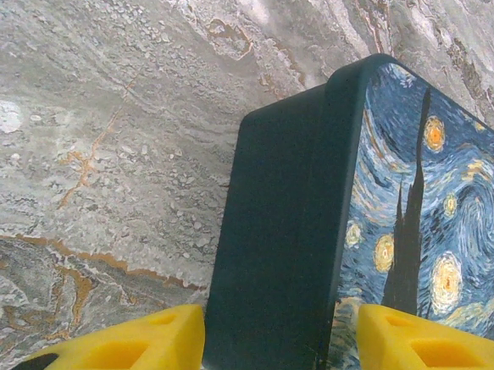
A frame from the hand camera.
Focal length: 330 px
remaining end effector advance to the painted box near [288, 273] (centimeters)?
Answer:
1.4 centimeters
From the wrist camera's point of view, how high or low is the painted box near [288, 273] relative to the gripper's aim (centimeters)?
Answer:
Up: 0.6 centimeters
